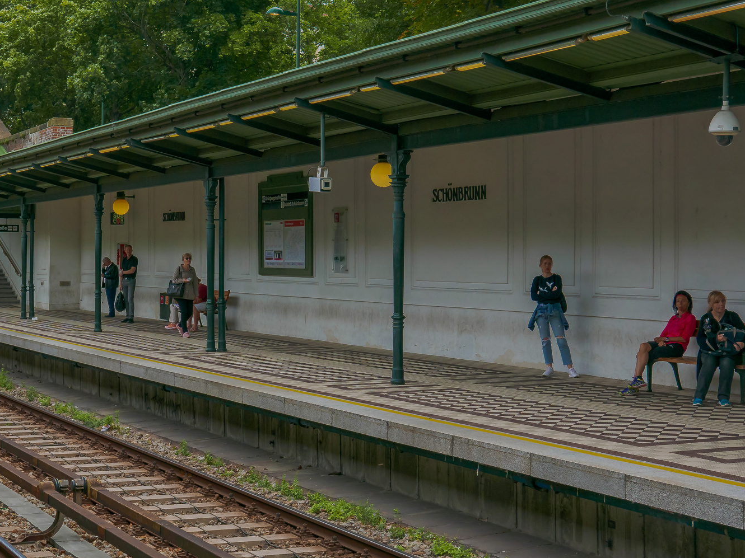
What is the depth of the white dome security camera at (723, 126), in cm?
674.6
